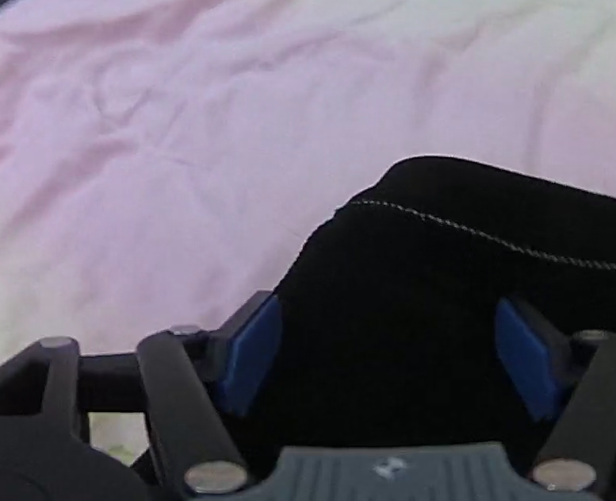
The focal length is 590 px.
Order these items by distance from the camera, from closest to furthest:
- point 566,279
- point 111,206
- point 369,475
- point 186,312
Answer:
1. point 369,475
2. point 566,279
3. point 186,312
4. point 111,206

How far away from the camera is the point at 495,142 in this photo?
293mm

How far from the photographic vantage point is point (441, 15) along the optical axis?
0.374m

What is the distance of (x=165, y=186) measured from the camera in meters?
0.314

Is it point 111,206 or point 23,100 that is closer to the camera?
point 111,206

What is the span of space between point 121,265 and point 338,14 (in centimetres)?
23.3

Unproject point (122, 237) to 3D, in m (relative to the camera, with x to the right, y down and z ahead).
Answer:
(-0.097, -0.004, 0.297)

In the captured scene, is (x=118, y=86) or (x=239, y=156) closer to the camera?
(x=239, y=156)

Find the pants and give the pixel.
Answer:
[598,306]

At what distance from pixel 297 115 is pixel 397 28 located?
0.345 ft

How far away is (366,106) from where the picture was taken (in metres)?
0.328

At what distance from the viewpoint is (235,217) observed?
292 millimetres

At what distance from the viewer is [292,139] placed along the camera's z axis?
0.321 m

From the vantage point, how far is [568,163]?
277mm

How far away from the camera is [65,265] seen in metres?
0.292

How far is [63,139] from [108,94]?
47 millimetres

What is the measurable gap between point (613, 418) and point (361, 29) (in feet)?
1.162

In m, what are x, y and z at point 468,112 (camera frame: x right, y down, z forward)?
(0.088, -0.075, 0.310)
